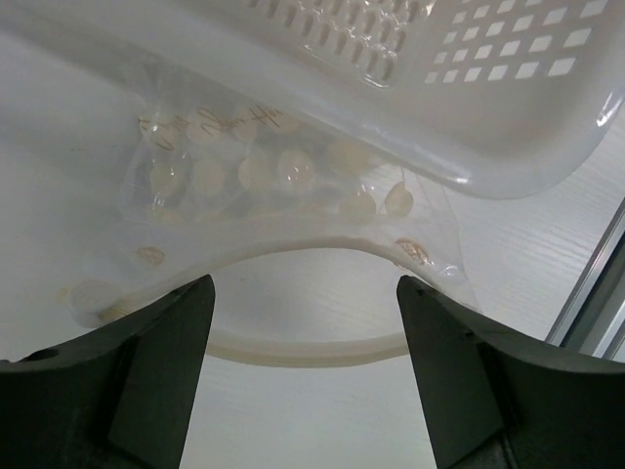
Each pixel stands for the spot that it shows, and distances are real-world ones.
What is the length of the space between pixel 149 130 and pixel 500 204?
208 mm

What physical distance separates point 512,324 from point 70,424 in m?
0.27

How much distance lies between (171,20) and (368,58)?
0.13 metres

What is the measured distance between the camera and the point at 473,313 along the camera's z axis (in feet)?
0.35

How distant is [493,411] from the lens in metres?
0.07

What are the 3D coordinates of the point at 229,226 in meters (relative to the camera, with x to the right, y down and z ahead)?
(-0.047, -0.007, 0.212)

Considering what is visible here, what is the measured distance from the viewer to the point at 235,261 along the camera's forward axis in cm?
21.6

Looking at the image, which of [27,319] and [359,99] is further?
[27,319]

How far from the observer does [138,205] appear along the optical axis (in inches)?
7.89

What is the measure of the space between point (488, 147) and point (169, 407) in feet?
0.41

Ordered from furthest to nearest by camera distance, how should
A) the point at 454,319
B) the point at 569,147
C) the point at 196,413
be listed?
the point at 196,413 → the point at 569,147 → the point at 454,319

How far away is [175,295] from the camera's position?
0.390 ft

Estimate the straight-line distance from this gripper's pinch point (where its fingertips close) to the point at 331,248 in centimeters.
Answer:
7.7

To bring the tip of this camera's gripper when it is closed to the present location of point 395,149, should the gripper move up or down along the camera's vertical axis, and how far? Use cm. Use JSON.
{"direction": "up", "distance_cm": 4.5}

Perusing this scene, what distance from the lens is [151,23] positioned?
0.306 ft

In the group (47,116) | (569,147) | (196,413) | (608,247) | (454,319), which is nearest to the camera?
(454,319)

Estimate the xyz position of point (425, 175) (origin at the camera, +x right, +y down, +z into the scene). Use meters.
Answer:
(0.035, -0.019, 0.118)

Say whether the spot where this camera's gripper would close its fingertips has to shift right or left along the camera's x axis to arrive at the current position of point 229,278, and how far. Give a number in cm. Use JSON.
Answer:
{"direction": "left", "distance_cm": 4.7}

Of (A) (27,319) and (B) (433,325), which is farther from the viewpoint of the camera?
(A) (27,319)

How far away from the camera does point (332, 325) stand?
0.772ft

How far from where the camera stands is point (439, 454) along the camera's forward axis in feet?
0.35

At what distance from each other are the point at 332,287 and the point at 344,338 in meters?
0.04

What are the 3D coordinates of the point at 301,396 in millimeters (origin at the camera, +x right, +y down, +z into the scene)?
(-8, 101, 243)

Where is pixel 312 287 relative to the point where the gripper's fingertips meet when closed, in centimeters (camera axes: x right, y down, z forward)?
(0.1, 1.0, 7.8)

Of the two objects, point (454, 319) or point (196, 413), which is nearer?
point (454, 319)

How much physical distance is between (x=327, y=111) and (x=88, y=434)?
0.09 metres

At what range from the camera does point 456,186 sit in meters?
0.12
